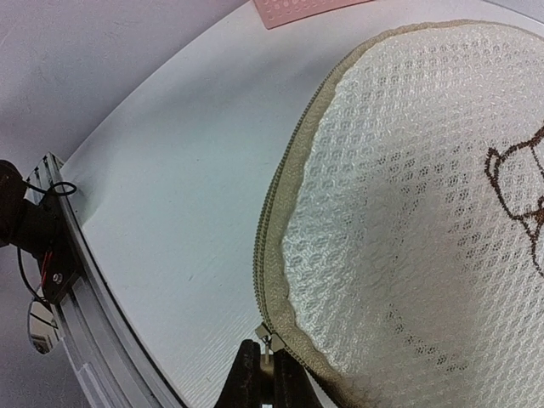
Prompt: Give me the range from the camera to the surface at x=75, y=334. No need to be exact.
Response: 25 centimeters

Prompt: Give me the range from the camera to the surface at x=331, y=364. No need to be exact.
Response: 7 centimeters

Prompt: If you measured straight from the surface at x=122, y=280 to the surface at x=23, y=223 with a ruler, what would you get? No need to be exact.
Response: 16 centimeters

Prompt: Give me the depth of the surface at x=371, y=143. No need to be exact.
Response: 8 centimeters

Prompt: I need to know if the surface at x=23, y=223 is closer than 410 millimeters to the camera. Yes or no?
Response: yes

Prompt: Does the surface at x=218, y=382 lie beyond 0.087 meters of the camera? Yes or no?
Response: yes

